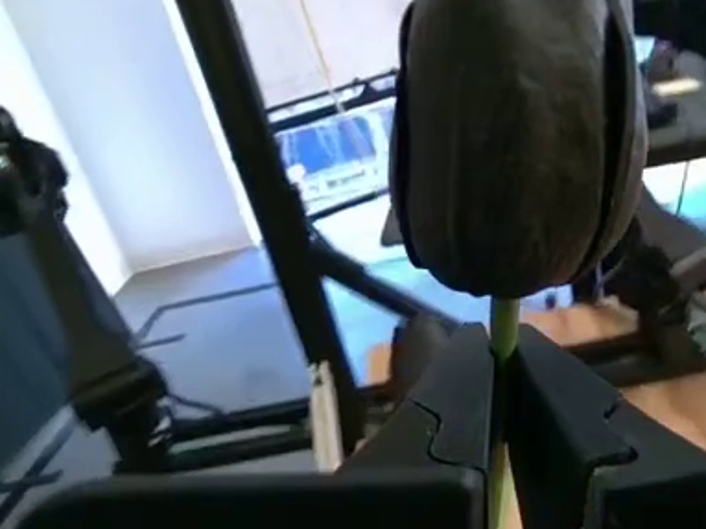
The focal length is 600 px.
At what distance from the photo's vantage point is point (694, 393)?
574 mm

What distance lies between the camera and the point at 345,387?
64.5 cm

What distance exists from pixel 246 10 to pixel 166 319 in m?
1.478

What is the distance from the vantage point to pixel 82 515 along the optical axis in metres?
0.038

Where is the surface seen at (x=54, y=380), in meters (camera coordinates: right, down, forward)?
(-1.154, 0.454, 2.564)

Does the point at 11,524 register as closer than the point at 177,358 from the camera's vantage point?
Yes

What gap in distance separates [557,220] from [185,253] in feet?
11.636

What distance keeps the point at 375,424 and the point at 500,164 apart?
2.013ft

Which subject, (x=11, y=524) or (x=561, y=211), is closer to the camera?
(x=561, y=211)

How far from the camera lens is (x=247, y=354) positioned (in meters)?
2.504

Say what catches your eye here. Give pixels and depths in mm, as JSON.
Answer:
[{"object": "near-black bloom", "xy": [520, 118], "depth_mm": 77}, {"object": "green stalk", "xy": [500, 330], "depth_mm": 92}]

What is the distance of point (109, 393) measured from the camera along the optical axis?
2.221 feet

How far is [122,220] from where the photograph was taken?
133.61 inches

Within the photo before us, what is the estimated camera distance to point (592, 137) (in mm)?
79

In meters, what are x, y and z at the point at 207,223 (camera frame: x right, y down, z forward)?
(-0.776, -0.224, 3.430)

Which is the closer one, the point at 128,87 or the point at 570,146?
the point at 570,146

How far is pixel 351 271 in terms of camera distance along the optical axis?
1.935 ft

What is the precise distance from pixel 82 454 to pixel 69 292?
1.943m
